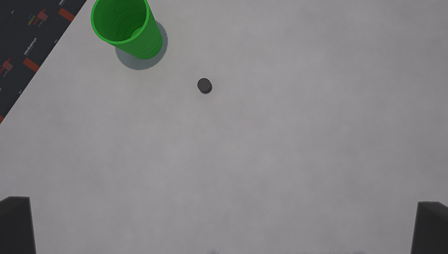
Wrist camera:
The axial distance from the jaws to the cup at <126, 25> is thirty-three centimetres.
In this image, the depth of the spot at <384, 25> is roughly thirty-eight centimetres.
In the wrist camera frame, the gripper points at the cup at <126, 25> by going up.
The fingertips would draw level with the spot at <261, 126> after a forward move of twenty-nine centimetres.
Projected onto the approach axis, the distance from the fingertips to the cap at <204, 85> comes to thirty centimetres.
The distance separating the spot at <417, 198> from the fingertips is thirty-four centimetres.
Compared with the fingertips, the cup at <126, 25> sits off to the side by thirteen centimetres left.
